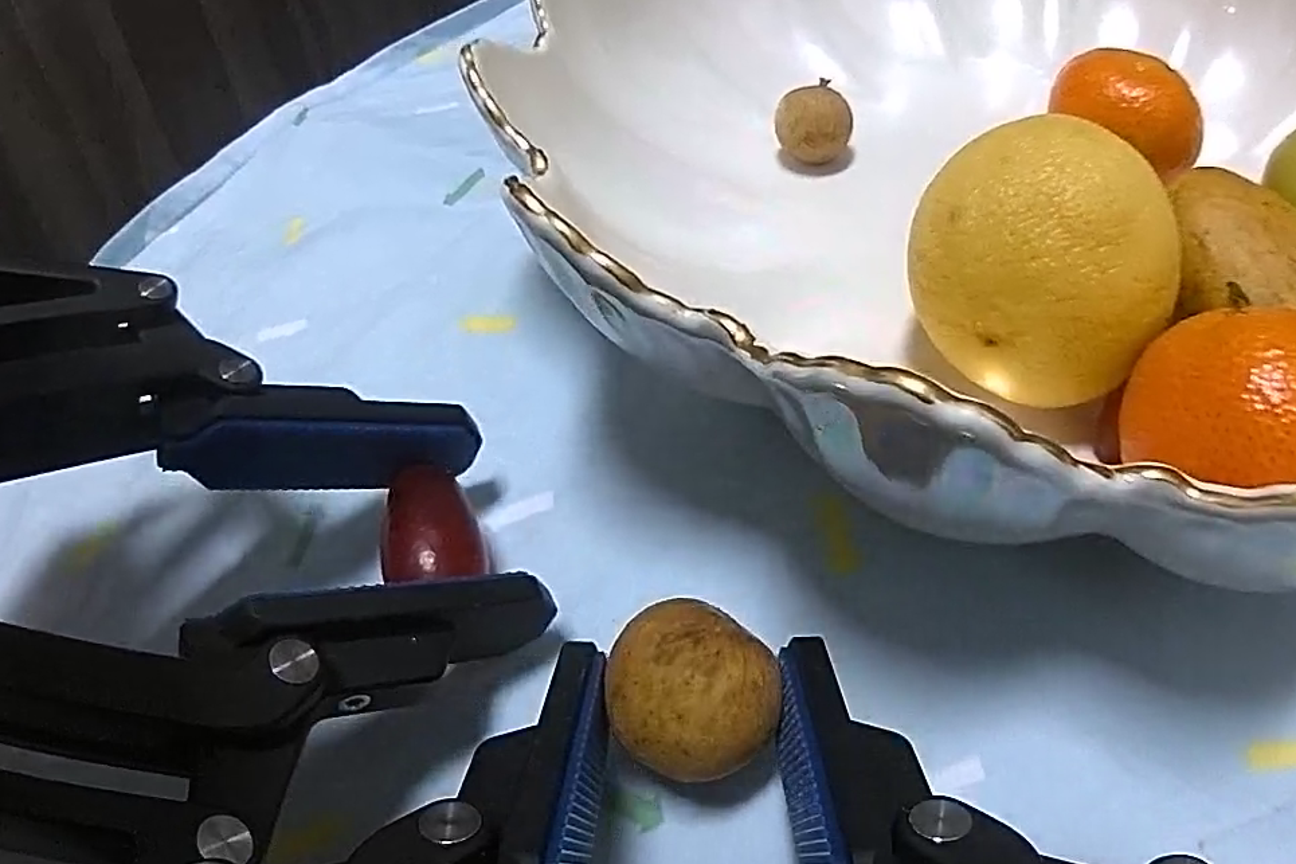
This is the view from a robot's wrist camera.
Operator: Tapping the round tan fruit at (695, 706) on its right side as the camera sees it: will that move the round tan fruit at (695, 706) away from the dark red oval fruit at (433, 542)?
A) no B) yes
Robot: A
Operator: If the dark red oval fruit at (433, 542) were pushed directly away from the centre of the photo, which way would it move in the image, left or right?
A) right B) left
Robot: B
